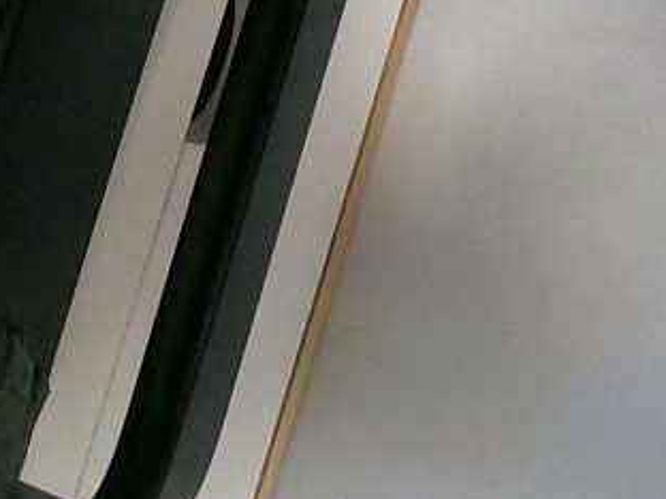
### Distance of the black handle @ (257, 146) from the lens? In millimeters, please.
91 millimeters.

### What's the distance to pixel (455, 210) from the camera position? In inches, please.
10 inches.

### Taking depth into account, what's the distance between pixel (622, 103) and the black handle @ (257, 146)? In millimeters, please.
181 millimeters.

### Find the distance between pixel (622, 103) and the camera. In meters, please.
0.24 meters.

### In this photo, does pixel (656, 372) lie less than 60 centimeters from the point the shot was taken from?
Yes.

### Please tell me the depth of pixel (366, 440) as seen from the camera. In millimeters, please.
255 millimeters.

